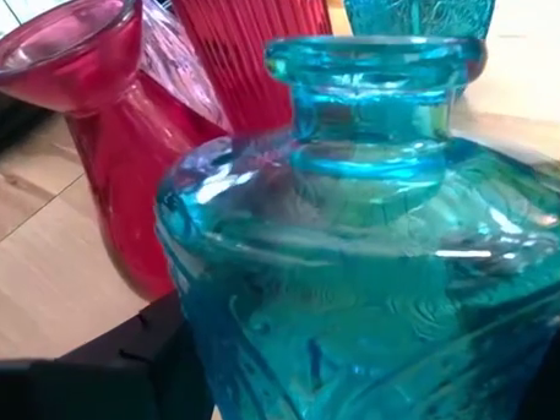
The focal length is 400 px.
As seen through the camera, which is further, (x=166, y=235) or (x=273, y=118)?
(x=273, y=118)

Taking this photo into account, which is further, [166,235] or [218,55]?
[218,55]

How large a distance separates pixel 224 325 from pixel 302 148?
3.5cm

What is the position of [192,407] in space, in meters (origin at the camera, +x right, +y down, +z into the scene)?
(-0.016, 0.036, 0.073)

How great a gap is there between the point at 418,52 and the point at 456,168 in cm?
2.2

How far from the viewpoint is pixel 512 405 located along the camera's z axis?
6.6 cm

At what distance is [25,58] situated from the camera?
10.2cm

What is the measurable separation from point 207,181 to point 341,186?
0.026 meters

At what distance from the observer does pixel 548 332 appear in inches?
2.43

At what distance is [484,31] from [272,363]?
23.6 cm

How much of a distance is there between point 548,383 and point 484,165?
39 mm

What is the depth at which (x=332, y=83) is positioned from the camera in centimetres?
6.8

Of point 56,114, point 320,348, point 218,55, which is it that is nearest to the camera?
point 320,348

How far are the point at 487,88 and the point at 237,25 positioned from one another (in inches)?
8.15

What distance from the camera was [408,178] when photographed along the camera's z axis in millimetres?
67

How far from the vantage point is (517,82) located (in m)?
0.254

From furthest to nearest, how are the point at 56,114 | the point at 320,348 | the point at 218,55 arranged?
the point at 56,114, the point at 218,55, the point at 320,348

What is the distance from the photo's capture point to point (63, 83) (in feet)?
0.333

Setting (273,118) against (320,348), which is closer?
(320,348)

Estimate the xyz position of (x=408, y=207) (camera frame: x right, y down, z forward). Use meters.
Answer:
(0.021, 0.000, 0.063)

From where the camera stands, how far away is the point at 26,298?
0.198 m

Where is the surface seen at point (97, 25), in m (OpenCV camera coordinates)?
(-0.047, -0.047, 0.105)

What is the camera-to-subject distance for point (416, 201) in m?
0.064
